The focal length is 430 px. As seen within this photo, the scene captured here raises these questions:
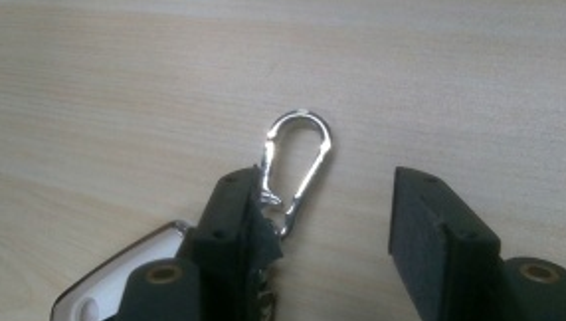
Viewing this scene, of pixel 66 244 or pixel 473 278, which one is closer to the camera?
pixel 473 278

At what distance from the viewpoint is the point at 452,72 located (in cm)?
13.8

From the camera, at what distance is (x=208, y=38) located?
6.71 inches

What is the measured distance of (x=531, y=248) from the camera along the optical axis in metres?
0.124

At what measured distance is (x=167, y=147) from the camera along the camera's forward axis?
6.69 inches

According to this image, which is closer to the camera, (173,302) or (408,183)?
(173,302)

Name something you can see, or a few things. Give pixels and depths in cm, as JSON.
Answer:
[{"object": "silver carabiner", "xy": [295, 163], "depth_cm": 15.2}]

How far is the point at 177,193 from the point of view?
0.543ft

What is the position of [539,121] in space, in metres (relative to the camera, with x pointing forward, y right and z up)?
(0.128, 0.077, 0.012)

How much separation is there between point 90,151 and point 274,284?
3.82 inches

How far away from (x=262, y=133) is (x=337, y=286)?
0.060 m

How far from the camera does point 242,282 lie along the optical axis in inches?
3.03

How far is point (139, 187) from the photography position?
0.171 metres

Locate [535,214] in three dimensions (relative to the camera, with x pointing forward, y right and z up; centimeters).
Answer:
(12.5, 7.5, -1.6)

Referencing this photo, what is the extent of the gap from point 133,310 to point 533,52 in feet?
0.434

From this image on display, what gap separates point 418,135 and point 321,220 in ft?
0.139

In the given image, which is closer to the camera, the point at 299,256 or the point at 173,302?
the point at 173,302

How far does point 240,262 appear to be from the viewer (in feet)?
0.251
